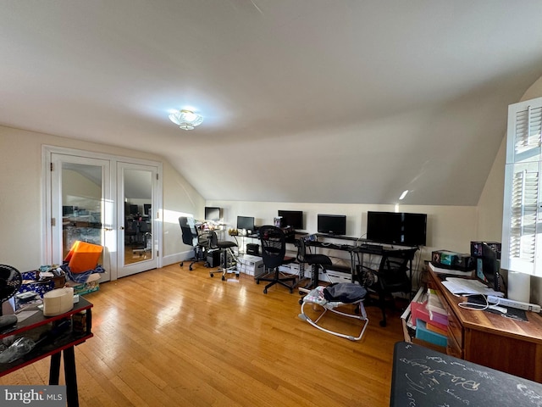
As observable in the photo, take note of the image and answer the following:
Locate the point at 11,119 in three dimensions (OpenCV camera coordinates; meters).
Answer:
(-3.07, -1.00, 2.62)

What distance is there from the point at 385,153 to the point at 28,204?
4920mm

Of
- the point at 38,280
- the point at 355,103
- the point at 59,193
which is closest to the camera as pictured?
the point at 355,103

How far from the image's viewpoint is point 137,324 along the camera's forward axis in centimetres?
261

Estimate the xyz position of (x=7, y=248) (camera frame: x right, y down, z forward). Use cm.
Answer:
(-352, 59, 296)

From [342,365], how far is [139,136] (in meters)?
3.76

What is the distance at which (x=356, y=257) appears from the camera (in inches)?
153

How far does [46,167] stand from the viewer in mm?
3242

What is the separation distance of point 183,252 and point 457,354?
503 centimetres

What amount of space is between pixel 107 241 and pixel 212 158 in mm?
2333

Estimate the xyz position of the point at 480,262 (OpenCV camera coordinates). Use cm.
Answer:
(189, 53, 200)

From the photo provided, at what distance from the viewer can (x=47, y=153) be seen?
10.7ft

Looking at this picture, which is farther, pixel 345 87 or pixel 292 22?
pixel 345 87

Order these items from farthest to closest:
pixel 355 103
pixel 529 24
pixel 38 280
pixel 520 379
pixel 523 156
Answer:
pixel 38 280, pixel 355 103, pixel 523 156, pixel 529 24, pixel 520 379

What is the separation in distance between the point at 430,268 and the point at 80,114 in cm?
420

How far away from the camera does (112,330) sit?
8.14 ft

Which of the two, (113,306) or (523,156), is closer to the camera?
(523,156)

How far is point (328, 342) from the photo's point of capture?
7.67ft

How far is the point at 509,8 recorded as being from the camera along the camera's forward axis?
100 centimetres

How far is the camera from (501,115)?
2035mm

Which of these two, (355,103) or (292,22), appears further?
(355,103)

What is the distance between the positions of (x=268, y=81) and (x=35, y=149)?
3.64m

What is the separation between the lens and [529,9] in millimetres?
1009
